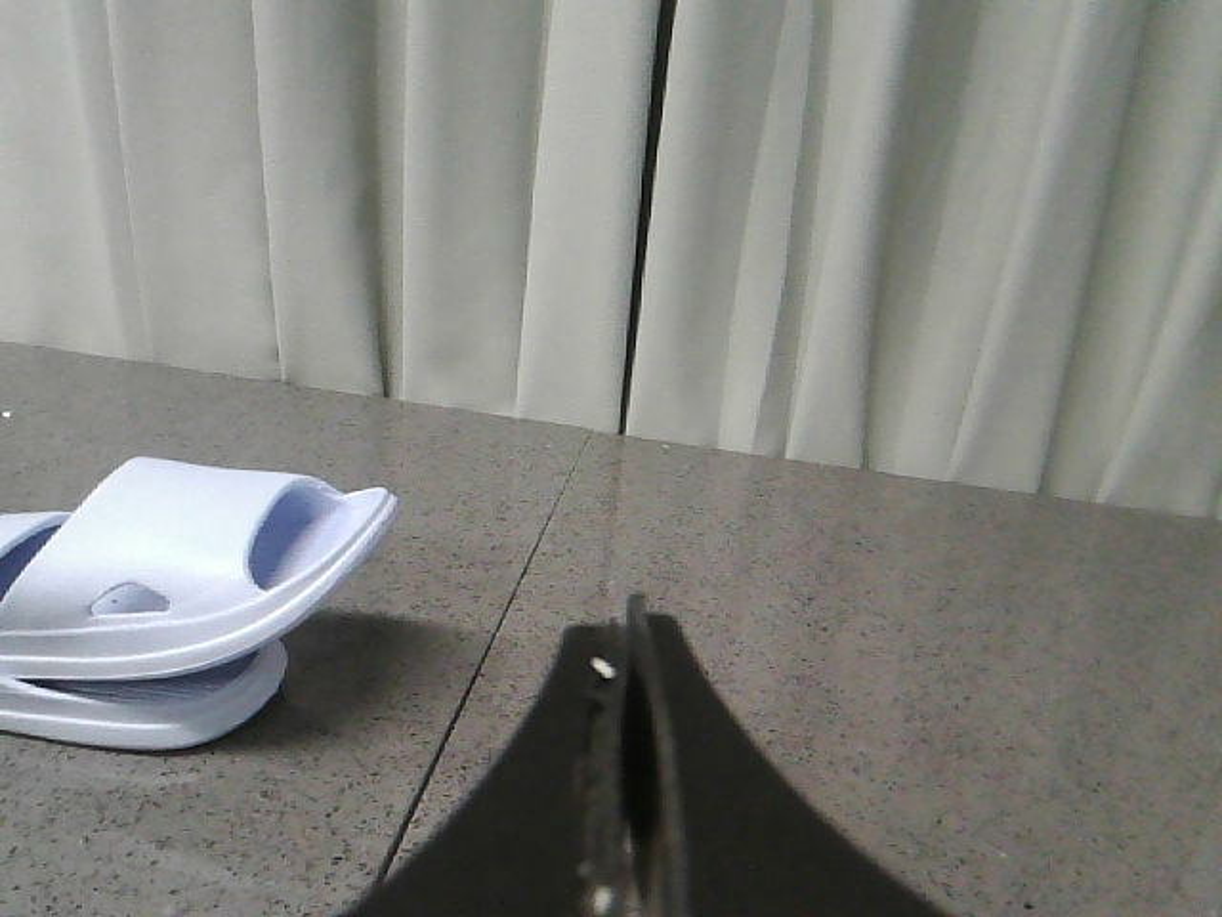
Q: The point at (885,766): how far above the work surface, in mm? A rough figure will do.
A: 0
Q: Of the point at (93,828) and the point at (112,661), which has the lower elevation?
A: point at (93,828)
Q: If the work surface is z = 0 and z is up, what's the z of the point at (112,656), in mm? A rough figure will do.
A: 48
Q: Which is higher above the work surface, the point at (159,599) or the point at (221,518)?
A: point at (221,518)
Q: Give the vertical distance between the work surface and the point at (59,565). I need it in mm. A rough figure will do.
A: 78
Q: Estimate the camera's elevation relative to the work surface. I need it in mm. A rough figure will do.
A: 281
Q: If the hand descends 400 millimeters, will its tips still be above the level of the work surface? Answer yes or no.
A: No
